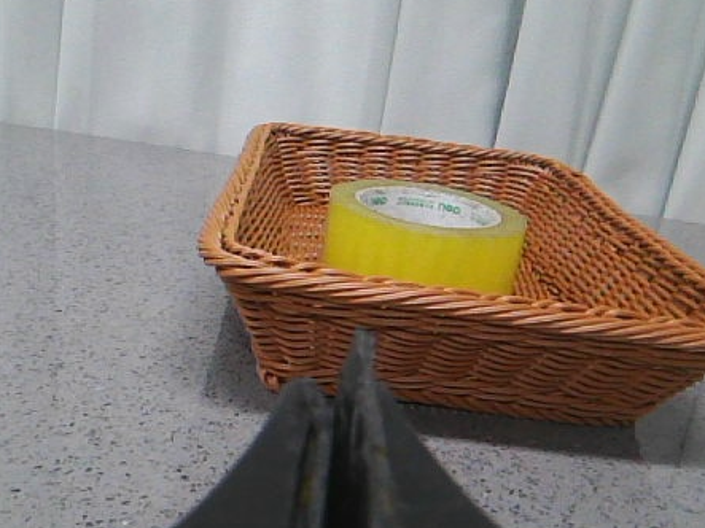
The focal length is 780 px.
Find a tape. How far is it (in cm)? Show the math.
Pixel: (428, 234)
Edges: (328, 220), (522, 246)
Size in pixels = √((522 − 328)² + (246 − 220)²) = 196 px
True size ≈ 10.3 cm
Depth = focal length × true size / size in pixels = 780 × 10.3 / 196 = 41.0 cm
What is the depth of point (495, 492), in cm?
29.8
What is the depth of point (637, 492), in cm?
31.2
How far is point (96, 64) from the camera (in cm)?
75.1
